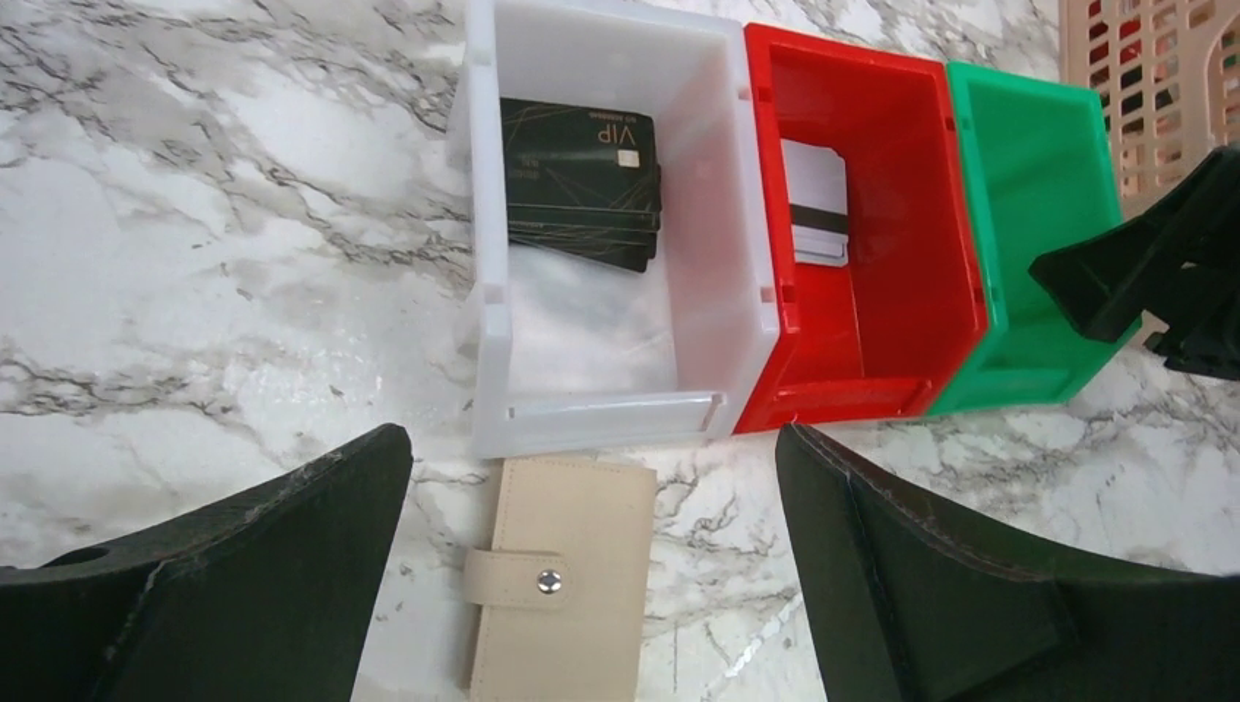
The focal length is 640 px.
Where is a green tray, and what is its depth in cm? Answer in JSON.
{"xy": [1036, 157], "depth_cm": 36.6}
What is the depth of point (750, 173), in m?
0.27
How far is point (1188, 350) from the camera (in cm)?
30.3
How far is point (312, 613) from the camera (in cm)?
10.0
